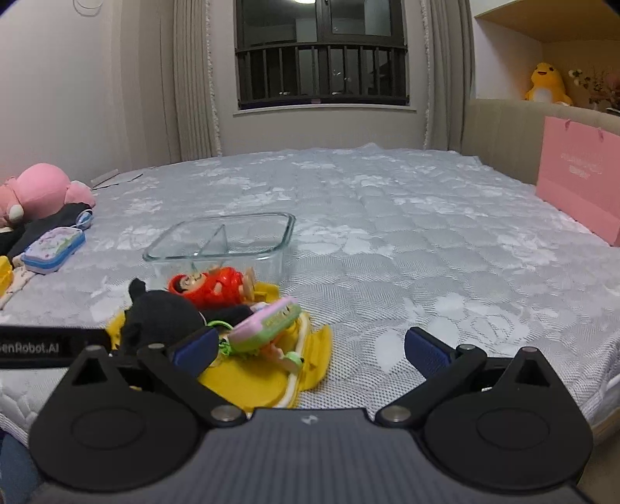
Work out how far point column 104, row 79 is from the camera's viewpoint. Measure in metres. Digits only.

1.064

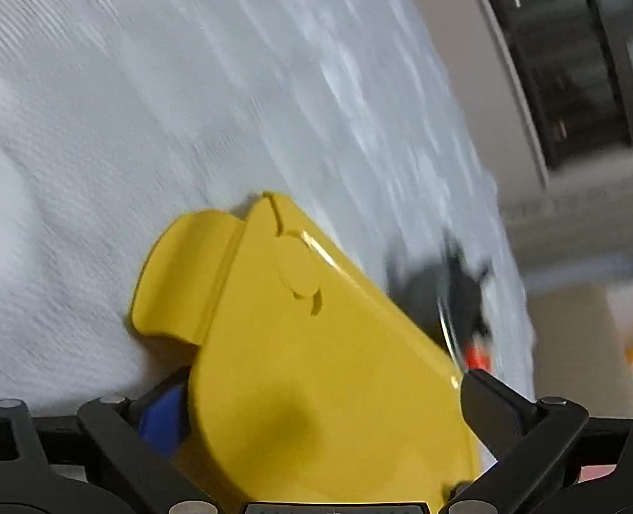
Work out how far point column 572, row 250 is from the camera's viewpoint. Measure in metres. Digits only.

2.274

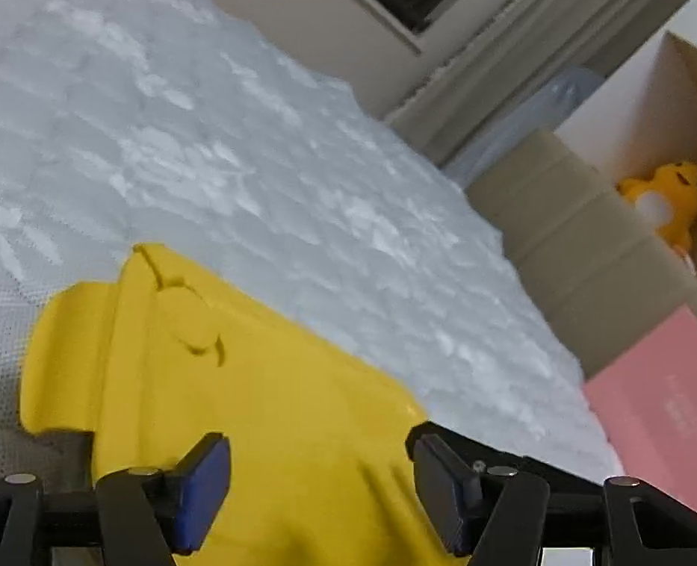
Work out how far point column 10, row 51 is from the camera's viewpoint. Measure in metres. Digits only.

0.374

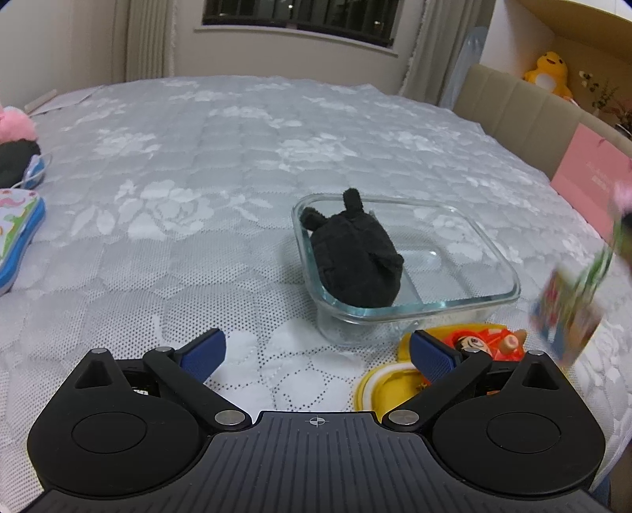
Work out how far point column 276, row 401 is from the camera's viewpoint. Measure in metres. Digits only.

0.169

